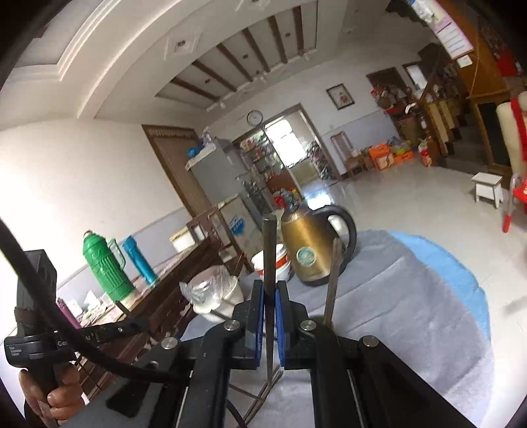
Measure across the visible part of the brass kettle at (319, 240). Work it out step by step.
Real span ≈ 19.5 cm
Endpoints: (286, 250), (356, 231)
Apparent span = √((356 - 286)² + (250 - 231)²) = 73 px
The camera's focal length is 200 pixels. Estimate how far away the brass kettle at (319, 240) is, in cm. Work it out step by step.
Distance = focal length · real span / apparent span = 200 · 19.5 / 73 = 53.4 cm
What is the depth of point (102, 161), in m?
1.526
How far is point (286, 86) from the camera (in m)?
3.727
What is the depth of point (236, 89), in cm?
326.3
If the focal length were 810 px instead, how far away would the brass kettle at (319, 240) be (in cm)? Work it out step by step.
Distance = focal length · real span / apparent span = 810 · 19.5 / 73 = 216.4 cm
